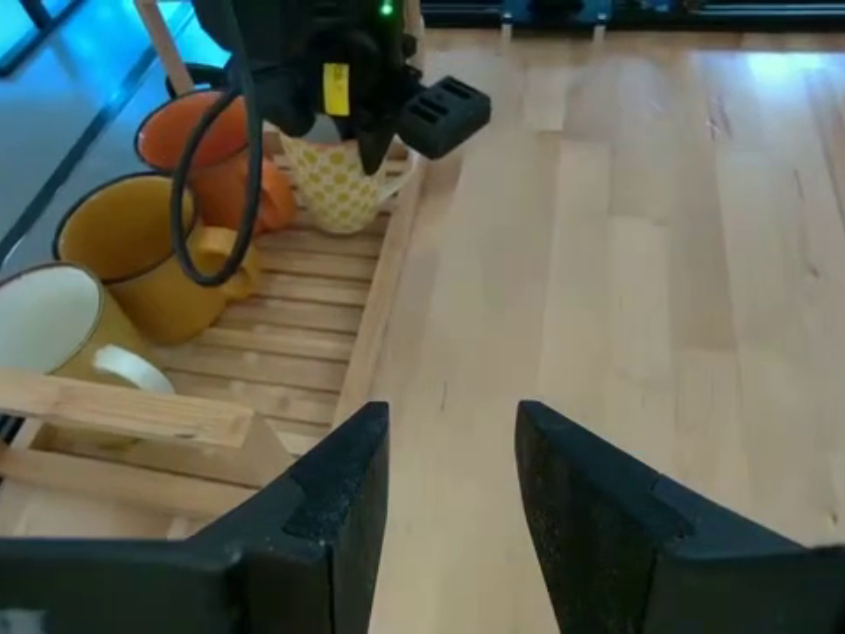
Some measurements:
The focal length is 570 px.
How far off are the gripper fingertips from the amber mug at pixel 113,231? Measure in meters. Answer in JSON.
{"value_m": 0.440}
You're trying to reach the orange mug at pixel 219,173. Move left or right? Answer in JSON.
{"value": "left"}
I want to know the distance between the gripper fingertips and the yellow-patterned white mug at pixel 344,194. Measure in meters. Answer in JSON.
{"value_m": 0.391}
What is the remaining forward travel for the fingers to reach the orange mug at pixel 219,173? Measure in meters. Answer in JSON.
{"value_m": 0.380}
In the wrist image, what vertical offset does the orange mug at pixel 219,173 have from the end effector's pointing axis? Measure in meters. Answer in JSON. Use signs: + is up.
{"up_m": 0.012}
